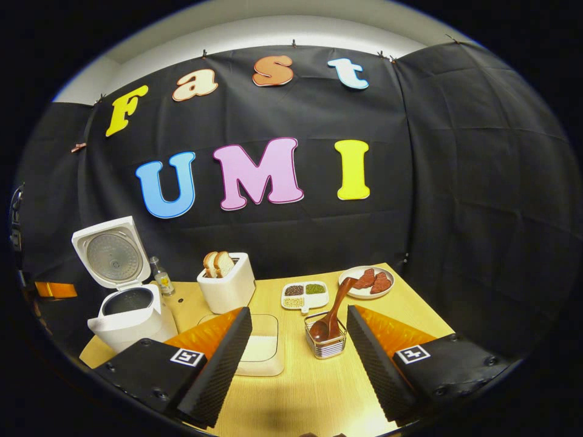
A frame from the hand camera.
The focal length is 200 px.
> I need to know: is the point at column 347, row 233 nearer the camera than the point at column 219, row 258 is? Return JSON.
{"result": false}
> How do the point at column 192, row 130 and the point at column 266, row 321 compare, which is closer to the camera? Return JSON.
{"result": "point at column 266, row 321"}
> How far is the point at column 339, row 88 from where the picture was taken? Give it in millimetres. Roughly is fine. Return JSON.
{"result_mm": 713}
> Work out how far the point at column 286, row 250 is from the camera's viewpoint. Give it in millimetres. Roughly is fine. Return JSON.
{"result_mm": 834}
